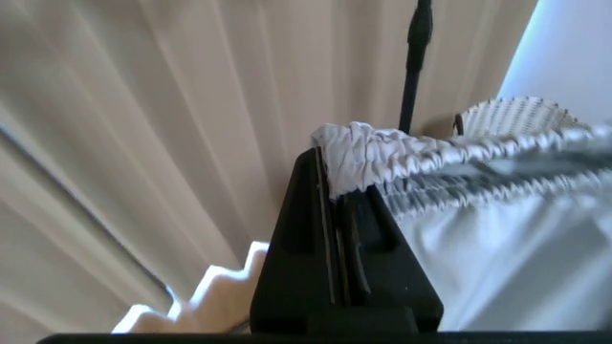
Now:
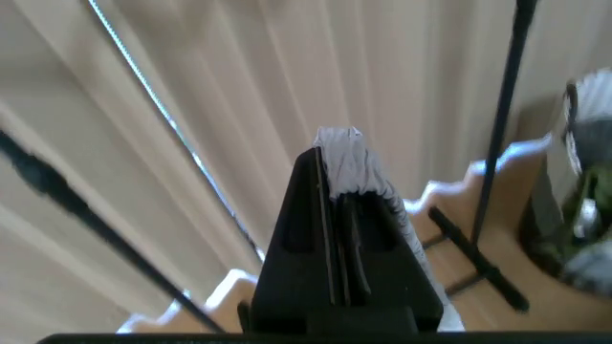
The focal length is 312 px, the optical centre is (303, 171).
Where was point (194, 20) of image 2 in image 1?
[58, 27]
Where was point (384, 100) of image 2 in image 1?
[296, 121]
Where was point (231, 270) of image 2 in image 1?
[133, 306]
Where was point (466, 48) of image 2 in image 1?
[372, 72]
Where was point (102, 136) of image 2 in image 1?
out of view
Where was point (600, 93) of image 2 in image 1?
[481, 120]
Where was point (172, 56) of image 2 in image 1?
[29, 69]
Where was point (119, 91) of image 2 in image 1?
out of view
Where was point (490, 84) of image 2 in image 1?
[396, 106]
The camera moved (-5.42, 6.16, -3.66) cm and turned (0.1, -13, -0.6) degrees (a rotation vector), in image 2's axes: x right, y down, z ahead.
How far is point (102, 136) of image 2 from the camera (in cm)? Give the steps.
Same point in image 1: out of view, so can't triangulate
Depth ≈ 67.3 cm
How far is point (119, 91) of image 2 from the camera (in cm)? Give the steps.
Same point in image 1: out of view, so can't triangulate
Depth ≈ 61.1 cm
